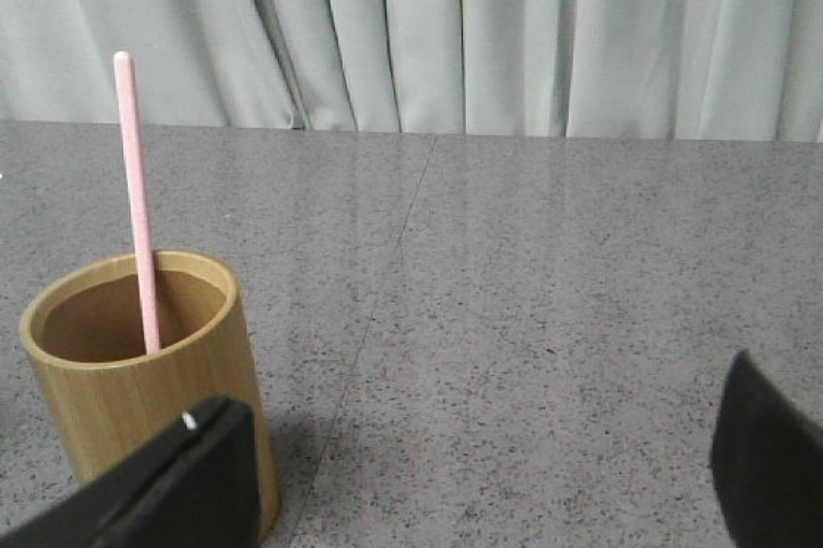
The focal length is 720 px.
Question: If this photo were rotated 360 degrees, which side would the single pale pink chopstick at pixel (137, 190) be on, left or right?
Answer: left

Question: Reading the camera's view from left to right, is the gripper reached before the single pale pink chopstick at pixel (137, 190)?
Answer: no

